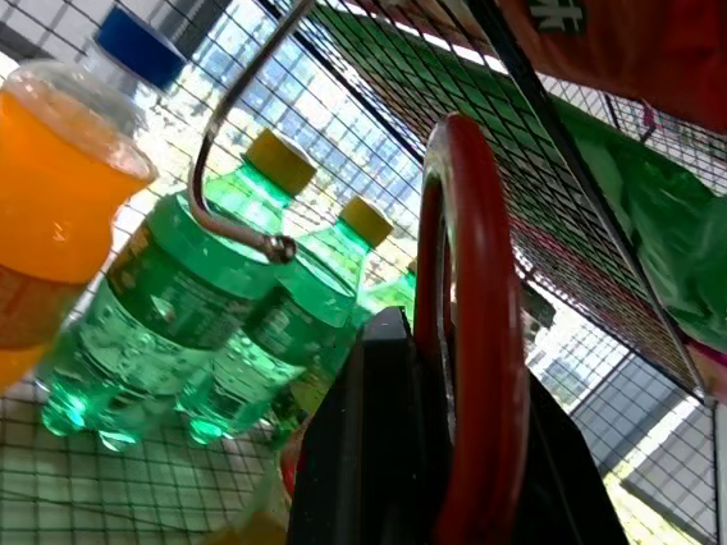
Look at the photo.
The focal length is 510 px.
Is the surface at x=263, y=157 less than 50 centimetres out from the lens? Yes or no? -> yes
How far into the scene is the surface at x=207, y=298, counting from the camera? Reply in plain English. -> The picture puts the surface at x=207, y=298 at a depth of 20.8 centimetres.
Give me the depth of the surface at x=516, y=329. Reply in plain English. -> From where the picture was taken, the surface at x=516, y=329 is about 5.5 centimetres away.
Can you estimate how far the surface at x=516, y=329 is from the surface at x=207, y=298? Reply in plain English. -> Straight-line distance, the surface at x=207, y=298 to the surface at x=516, y=329: 17.2 centimetres.
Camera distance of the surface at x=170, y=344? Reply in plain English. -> The picture puts the surface at x=170, y=344 at a depth of 21.1 centimetres.
